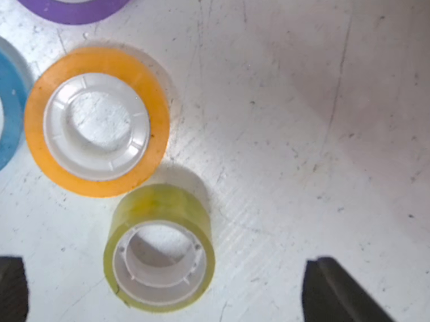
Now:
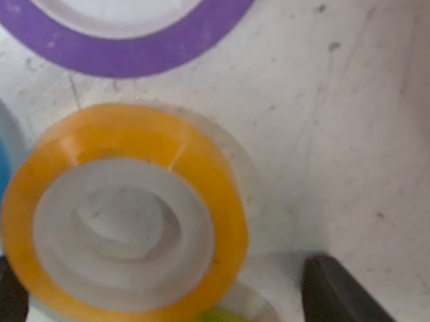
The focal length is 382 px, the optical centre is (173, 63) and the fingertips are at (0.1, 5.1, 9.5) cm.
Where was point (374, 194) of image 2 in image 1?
[245, 88]
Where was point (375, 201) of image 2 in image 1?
[247, 93]
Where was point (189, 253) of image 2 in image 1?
[137, 138]
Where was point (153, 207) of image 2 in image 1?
[114, 112]
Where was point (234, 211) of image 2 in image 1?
[159, 104]
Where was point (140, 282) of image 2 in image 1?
[111, 164]
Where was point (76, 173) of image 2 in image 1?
[65, 85]
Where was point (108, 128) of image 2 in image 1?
[81, 58]
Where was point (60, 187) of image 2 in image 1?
[57, 97]
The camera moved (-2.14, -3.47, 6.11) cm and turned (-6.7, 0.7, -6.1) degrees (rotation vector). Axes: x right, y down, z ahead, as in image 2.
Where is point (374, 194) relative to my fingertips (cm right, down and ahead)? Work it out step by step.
Match in image 1: (245, 88)
Lens distortion: small
With the camera's turn undone = (245, 88) rotated by (6.7, -0.7, 6.1) degrees = (239, 51)
Shift in y = 51 - 194 = -143 px
Pixels from centre = 51 - 63 = -12 px
Depth = (focal length × move down - pixels from centre × move ahead) / shift = (382 × (-3.47) - (-12) × 6.11) / (-143) = (-1325.54 - (-73.32)) / (-143) = -1252.22 / (-143) = 8.8 cm
Right of the camera ≈ 4.7 cm
Down from the camera ≈ 2.8 cm
From the fingertips = (right, down, depth) - fingertips = (4.7, 2.8, 8.8) - (0.1, 5.1, 9.5) = (4.6, -2.3, -0.7) cm
Between the fingers? no
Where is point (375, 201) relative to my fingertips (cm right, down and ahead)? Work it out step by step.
Match in image 1: (247, 93)
Lens distortion: small
With the camera's turn undone = (247, 93) rotated by (6.7, -0.7, 6.1) degrees = (241, 56)
Shift in y = 56 - 201 = -145 px
Pixels from centre = 56 - 63 = -7 px
Depth = (focal length × move down - pixels from centre × move ahead) / shift = (382 × (-3.47) - (-7) × 6.11) / (-145) = (-1325.54 - (-42.77)) / (-145) = -1282.77 / (-145) = 8.8 cm
Right of the camera ≈ 4.6 cm
Down from the camera ≈ 3.0 cm
From the fingertips = (right, down, depth) - fingertips = (4.6, 3.0, 8.8) - (0.1, 5.1, 9.5) = (4.5, -2.1, -0.7) cm
Between the fingers? no
